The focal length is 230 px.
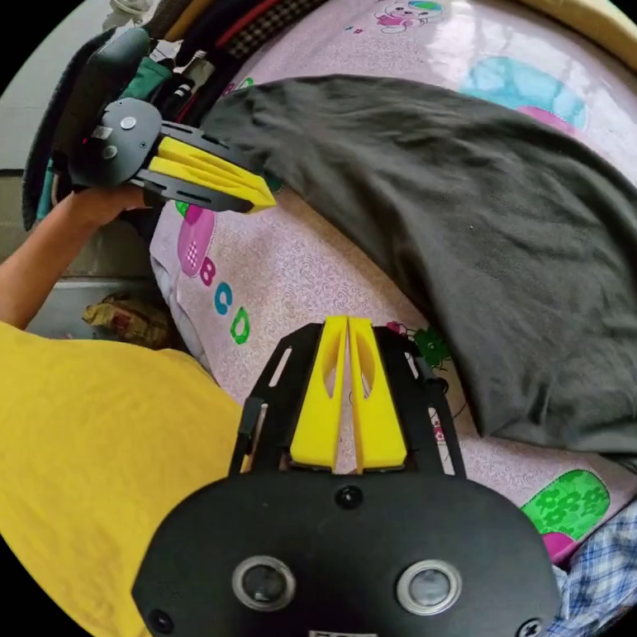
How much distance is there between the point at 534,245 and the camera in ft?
0.444

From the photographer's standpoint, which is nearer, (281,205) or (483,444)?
(483,444)

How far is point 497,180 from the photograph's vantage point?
0.147 metres

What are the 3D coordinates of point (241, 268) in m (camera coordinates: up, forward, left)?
(0.076, 0.338, 0.118)

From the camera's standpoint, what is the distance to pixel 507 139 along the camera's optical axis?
0.415 feet

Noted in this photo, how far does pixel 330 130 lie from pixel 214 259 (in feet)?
0.904

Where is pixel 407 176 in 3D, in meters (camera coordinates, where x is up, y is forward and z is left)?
(0.139, 0.188, -0.084)

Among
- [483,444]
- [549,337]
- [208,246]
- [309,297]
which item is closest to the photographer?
[549,337]

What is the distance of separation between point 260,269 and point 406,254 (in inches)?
8.00

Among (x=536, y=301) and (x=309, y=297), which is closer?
(x=536, y=301)

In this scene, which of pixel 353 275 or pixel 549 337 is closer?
pixel 549 337

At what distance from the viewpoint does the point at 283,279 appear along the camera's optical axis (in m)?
0.294

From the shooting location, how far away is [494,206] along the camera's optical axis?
14.9cm

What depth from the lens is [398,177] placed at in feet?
0.630

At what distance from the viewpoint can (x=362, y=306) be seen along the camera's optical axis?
0.241 m

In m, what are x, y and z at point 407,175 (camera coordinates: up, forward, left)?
(0.140, 0.188, -0.084)

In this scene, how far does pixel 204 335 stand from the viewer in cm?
39.7

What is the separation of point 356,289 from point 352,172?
0.127 metres

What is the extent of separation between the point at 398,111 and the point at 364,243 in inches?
6.24

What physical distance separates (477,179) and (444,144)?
5.1 centimetres

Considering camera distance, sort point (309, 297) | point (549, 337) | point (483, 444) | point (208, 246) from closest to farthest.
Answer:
point (549, 337)
point (483, 444)
point (309, 297)
point (208, 246)

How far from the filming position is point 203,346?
1.303ft

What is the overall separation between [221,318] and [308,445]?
13.51 inches
